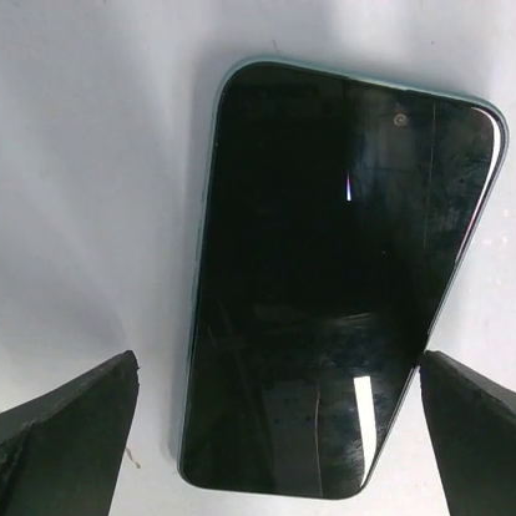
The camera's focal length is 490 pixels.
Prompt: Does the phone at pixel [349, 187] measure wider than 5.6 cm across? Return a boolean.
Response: True

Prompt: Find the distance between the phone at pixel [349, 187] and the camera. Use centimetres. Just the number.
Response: 12.2

